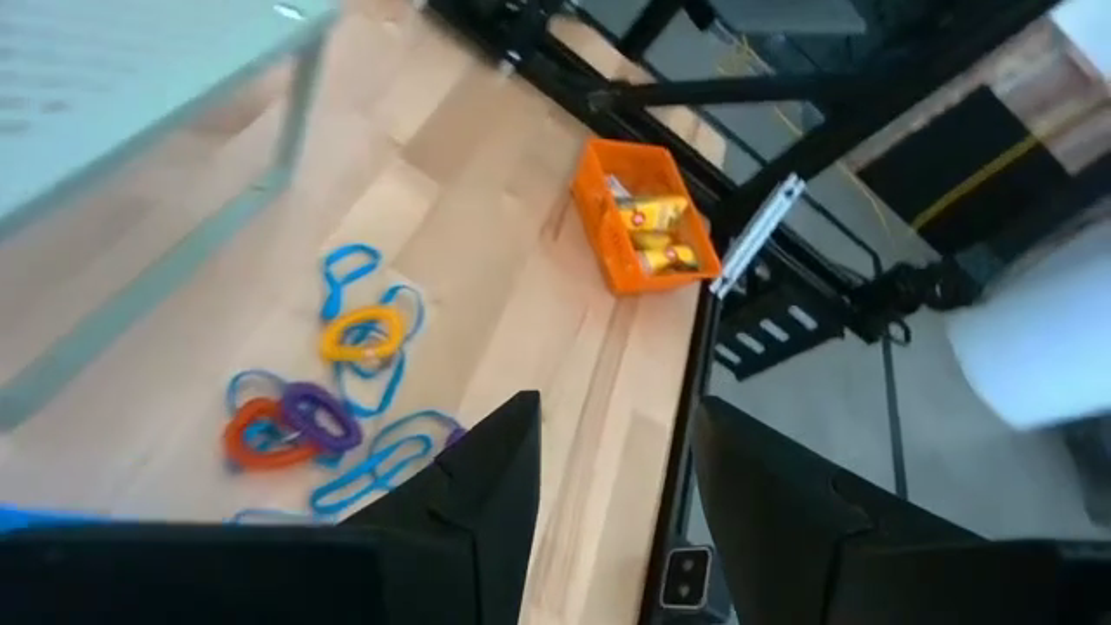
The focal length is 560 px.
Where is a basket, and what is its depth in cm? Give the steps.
Location: (634, 162)
Edges: (610, 142), (669, 288)
Span in the image = √((669 - 610)² + (288 - 142)²) = 157 px
Real span ≈ 16.6 cm
Distance from the camera = focal length · real span / span in the image = 560 · 16.6 / 157 = 59.2 cm
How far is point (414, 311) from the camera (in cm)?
42.6
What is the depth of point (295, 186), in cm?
41.0
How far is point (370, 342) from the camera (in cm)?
39.2
